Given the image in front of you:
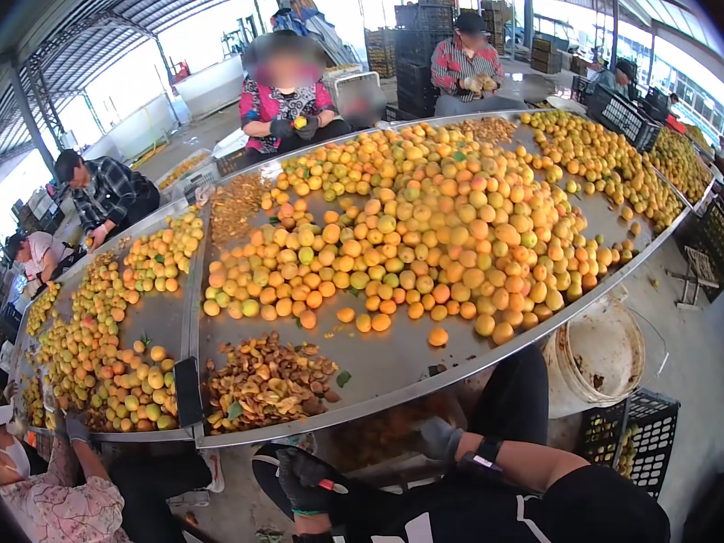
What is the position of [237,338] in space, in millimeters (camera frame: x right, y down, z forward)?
(-319, 172, 647)

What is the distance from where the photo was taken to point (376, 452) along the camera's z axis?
584 mm

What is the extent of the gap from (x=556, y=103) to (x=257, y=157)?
2.636 m

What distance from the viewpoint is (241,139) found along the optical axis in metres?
1.484

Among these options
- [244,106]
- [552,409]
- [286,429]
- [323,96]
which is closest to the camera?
[286,429]

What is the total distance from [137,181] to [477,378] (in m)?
1.930

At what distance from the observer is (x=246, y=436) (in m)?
0.444

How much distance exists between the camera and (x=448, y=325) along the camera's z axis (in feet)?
1.969

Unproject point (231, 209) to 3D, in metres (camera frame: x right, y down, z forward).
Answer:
(-0.458, -0.220, 0.890)

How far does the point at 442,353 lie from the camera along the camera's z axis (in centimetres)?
55.3

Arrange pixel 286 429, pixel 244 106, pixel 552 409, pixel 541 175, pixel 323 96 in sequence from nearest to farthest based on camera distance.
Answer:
1. pixel 286 429
2. pixel 552 409
3. pixel 541 175
4. pixel 244 106
5. pixel 323 96

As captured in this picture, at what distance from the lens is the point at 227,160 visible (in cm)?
159.9

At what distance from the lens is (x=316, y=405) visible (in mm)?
508

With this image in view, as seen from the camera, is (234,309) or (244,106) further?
(244,106)

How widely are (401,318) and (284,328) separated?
0.285 metres

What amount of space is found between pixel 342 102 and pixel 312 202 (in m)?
1.141

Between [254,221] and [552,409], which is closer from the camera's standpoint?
[552,409]

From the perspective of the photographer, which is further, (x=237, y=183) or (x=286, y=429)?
(x=237, y=183)

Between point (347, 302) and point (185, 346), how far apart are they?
1.403 ft

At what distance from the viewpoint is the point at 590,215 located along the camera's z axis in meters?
0.839

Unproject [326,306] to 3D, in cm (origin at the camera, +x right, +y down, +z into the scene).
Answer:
(-8.7, 8.6, 68.2)

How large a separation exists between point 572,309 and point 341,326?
545mm

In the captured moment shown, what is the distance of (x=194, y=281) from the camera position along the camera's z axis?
697mm
